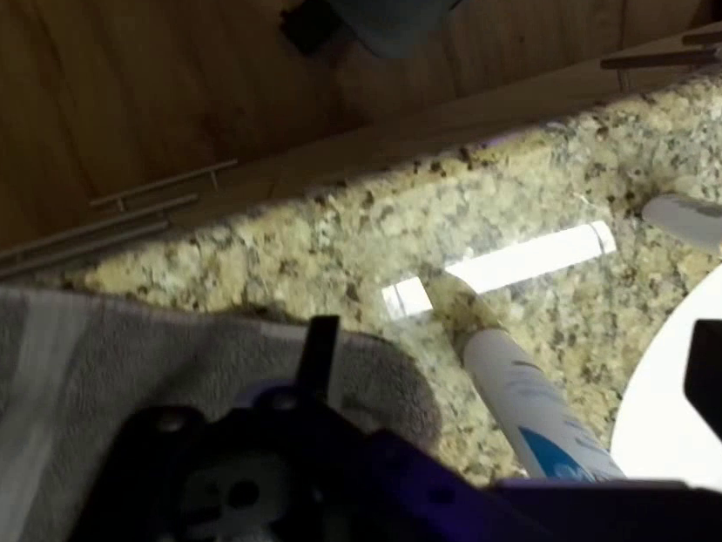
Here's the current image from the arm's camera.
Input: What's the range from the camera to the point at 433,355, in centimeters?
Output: 41.3
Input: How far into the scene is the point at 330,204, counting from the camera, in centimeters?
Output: 38.0
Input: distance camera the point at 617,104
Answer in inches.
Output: 15.0
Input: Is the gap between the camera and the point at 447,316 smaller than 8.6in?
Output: No.
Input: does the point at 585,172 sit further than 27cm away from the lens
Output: Yes.
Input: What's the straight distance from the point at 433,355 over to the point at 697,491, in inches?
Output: 12.6
